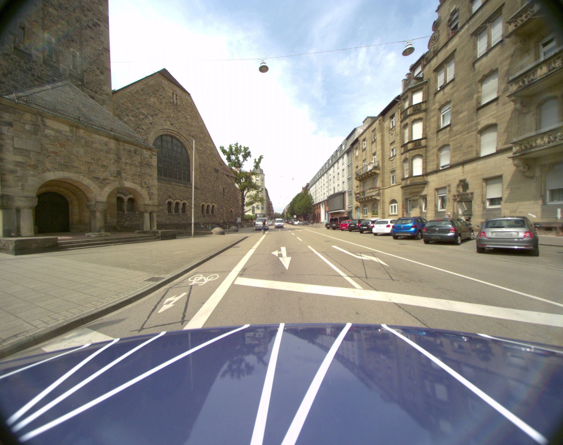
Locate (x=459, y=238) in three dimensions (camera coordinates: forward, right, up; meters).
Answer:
(10.37, 9.27, -0.73)

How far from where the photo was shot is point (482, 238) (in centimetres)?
823

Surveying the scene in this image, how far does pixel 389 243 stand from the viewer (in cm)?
1365

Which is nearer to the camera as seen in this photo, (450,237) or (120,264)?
(120,264)

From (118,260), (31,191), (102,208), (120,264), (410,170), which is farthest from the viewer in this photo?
(410,170)

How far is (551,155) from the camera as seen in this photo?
33.5ft

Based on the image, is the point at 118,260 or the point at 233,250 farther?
the point at 233,250

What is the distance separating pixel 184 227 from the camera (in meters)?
25.2

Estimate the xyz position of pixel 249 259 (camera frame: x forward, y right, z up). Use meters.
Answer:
(8.36, -1.38, -1.47)

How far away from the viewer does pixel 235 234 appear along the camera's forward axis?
22881 mm

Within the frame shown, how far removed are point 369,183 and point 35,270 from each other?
110ft

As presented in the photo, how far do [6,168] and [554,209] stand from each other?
26704 mm

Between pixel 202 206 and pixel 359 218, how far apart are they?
27.0m

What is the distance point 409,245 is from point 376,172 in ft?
58.3

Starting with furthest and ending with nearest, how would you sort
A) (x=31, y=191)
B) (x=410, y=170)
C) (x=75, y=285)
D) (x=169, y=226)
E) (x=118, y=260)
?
(x=169, y=226)
(x=410, y=170)
(x=31, y=191)
(x=118, y=260)
(x=75, y=285)

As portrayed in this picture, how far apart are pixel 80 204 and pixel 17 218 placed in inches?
270

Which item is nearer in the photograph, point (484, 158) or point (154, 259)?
point (154, 259)

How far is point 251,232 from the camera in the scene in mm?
25610

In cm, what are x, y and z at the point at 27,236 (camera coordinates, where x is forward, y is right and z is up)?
(923, -1194, -53)

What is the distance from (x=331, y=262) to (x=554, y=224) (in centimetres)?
1300

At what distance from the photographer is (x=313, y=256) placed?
28.9 ft

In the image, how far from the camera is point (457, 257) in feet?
28.5

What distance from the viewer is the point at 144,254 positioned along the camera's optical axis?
30.0 ft
